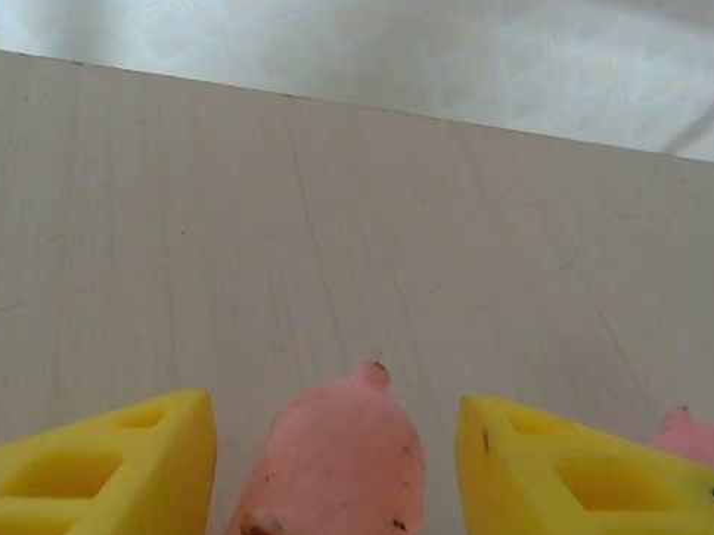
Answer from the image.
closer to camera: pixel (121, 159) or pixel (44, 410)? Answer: Pixel (44, 410), by the look of it.
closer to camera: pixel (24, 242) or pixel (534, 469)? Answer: Pixel (534, 469), by the look of it.
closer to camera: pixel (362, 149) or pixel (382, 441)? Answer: Pixel (382, 441), by the look of it.
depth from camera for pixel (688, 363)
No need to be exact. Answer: The camera is 18 cm from pixel (688, 363).
